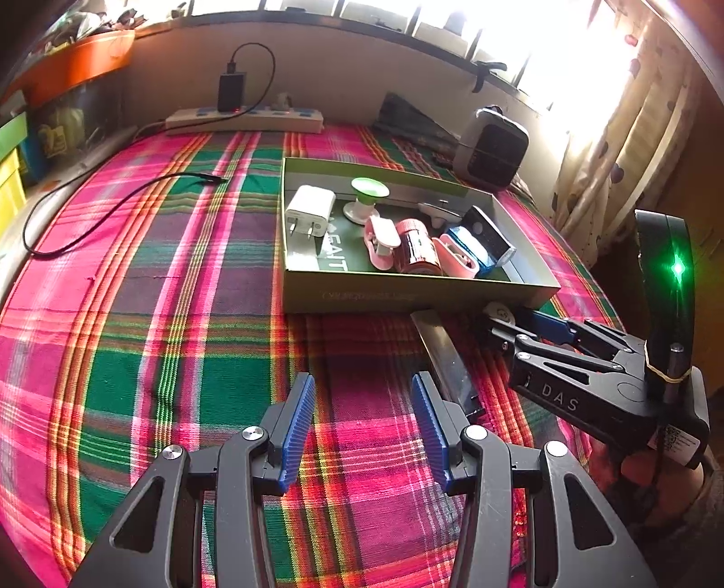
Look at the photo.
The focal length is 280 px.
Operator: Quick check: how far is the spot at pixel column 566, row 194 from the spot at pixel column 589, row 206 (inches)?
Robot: 2.6 in
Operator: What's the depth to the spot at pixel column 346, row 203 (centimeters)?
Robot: 25.2 cm
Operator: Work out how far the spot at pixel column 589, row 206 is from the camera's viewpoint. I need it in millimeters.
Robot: 453 mm
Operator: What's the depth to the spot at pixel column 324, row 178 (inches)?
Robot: 9.5 in
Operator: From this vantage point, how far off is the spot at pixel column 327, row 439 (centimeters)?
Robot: 12.4 cm
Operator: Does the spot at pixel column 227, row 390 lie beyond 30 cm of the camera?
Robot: No
